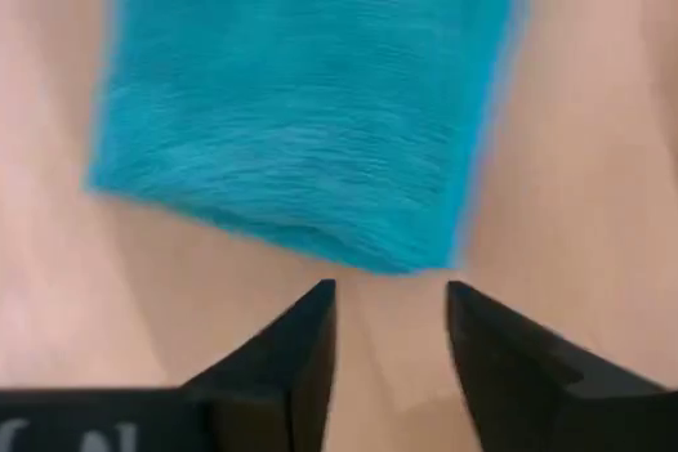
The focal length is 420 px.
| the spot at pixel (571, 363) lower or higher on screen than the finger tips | lower |
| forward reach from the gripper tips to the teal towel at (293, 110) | 6.9 cm |
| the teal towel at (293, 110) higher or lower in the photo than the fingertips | higher |
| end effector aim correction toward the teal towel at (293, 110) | 3.5 cm to the left, 4.3 cm up |
